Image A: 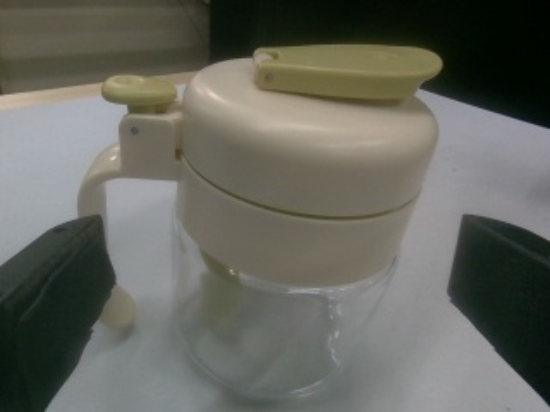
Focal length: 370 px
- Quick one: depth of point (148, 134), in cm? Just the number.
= 10.8
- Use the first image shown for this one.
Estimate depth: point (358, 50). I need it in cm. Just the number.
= 12.1
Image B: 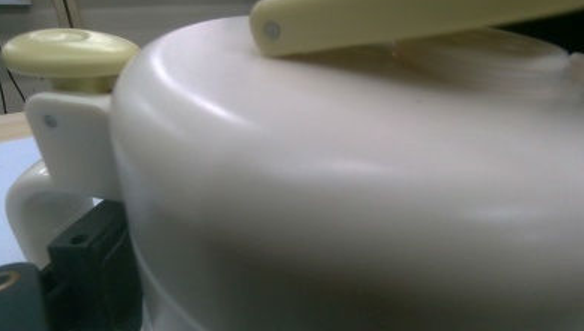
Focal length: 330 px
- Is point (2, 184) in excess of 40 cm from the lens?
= no
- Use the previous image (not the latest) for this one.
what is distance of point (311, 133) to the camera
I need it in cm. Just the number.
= 9.3
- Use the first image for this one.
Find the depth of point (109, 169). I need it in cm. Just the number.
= 11.5
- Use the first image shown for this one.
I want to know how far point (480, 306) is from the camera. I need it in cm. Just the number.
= 8.3
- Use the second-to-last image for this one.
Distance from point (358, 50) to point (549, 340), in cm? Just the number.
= 9.2
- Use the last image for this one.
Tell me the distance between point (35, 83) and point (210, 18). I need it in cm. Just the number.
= 67.8
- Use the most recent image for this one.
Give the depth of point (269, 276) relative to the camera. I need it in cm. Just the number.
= 4.8
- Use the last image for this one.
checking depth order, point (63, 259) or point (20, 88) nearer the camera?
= point (63, 259)
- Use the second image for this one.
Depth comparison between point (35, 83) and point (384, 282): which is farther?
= point (35, 83)
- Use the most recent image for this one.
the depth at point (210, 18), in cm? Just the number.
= 135.1
